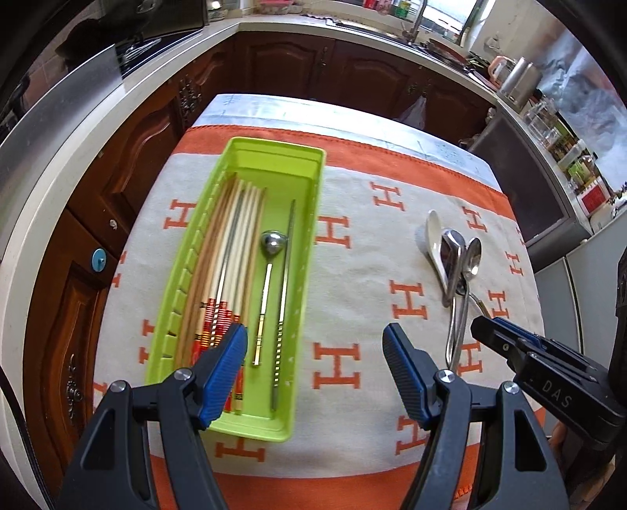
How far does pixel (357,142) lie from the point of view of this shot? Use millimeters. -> About 362 millimeters from the camera.
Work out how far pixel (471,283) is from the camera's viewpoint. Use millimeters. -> 288 millimeters from the camera.
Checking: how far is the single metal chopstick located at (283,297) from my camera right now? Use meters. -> That's 0.232 meters.
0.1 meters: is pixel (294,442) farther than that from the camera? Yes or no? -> Yes.
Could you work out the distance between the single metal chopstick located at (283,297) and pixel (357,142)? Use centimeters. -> Just about 29.0 centimeters.
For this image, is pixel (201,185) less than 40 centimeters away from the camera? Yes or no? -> Yes.
